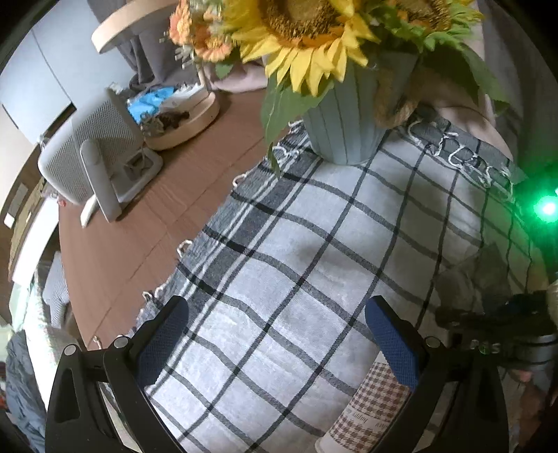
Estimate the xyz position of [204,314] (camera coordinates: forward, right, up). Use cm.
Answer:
(20.0, -7.3, -7.9)

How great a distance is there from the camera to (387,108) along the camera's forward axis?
15.6cm

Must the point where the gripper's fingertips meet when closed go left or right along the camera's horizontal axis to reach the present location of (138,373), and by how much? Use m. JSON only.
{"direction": "left", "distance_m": 0.048}

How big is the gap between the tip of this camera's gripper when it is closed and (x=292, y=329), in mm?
71

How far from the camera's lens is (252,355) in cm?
17.5

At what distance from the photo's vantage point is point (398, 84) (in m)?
0.13

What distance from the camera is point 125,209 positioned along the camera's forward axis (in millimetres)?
302

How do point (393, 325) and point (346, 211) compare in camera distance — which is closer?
point (393, 325)

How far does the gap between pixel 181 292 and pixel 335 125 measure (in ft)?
0.79

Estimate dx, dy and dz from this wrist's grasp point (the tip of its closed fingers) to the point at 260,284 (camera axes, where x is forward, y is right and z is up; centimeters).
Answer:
(7.4, -1.6, -1.2)

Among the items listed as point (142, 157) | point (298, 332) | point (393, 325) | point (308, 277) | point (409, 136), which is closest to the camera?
point (393, 325)

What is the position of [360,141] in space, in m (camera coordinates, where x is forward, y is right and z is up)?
(0.210, 0.094, 0.107)

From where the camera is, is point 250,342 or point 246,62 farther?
point 246,62

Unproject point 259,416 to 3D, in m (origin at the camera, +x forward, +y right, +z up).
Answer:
(0.147, -0.016, -0.167)

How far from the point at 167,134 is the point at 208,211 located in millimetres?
199

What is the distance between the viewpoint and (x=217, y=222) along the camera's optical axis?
9.71 inches

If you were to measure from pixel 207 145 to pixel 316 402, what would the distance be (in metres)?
0.39

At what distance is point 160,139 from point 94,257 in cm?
24.6

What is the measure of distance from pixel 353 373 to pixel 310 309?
0.243 ft

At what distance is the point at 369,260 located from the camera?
0.646 feet

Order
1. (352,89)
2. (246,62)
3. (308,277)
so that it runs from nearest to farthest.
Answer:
1. (352,89)
2. (308,277)
3. (246,62)

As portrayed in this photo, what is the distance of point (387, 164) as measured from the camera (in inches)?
9.62

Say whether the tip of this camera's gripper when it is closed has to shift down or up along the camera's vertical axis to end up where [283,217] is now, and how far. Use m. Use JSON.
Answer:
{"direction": "up", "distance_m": 0.055}

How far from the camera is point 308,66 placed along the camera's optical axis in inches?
3.38

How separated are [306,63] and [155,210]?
0.28 meters

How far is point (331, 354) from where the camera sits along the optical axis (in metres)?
0.16

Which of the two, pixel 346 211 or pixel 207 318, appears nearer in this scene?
pixel 207 318
